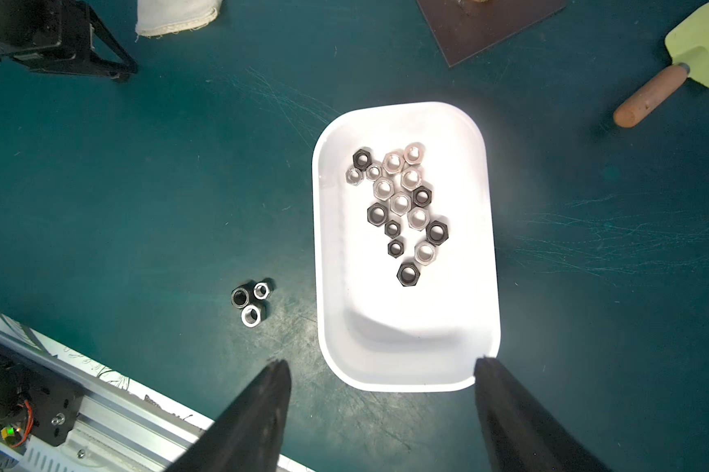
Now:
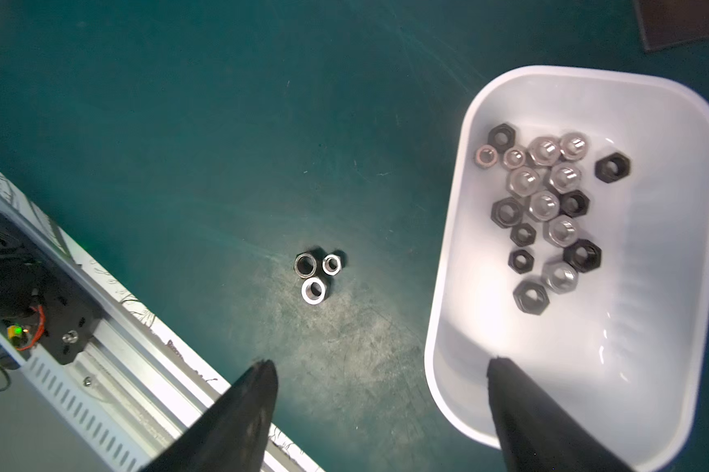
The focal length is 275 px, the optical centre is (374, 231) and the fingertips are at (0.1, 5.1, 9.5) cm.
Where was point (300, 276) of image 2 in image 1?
[238, 308]
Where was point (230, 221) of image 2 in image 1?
[175, 280]
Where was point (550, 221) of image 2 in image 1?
[408, 214]
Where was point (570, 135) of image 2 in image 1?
[409, 145]
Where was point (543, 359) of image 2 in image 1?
[425, 317]
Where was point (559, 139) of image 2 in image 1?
[402, 151]
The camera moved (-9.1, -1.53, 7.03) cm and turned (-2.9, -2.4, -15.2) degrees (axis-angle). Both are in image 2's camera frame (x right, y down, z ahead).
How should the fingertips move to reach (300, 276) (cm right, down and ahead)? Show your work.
In image 1: (238, 308)
Lens distortion: small
Corrected for the turn = (238, 308) rotated by (2.9, 2.4, 15.2) degrees = (240, 256)
Parallax in x = 240 − 300 = -60 px
Pixels from centre = 240 − 374 = -134 px
Depth = (focal length × move right − pixels from centre × move ahead) / parallax = (275 × (-9.1) − (-134) × 7.03) / (-60) = (-2502.5 − (-942.02)) / (-60) = -1560.48 / (-60) = 26.0 cm
Right of the camera ≈ -7.0 cm
Down from the camera ≈ 4.0 cm
From the fingertips = (right, down, depth) − fingertips = (-7.0, 4.0, 26.0) − (0.1, 5.1, 9.5) = (-7.1, -1.1, 16.5) cm
Would closing now pinch that exact spot? no
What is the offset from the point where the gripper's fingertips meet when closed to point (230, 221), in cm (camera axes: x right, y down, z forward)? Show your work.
In image 1: (175, 280)
Lens distortion: small
Corrected for the turn = (175, 280) rotated by (2.9, 2.4, 15.2) degrees = (189, 214)
Parallax in x = 189 − 230 = -41 px
Pixels from centre = 189 − 374 = -185 px
Depth = (focal length × move right − pixels from centre × move ahead) / parallax = (275 × (-9.1) − (-185) × 7.03) / (-41) = (-2502.5 − (-1300.55)) / (-41) = -1201.95 / (-41) = 29.3 cm
Right of the camera ≈ -15.3 cm
Down from the camera ≈ -0.9 cm
From the fingertips = (right, down, depth) − fingertips = (-15.3, -0.9, 29.3) − (0.1, 5.1, 9.5) = (-15.4, -6.0, 19.8) cm
Would closing now pinch that exact spot? no
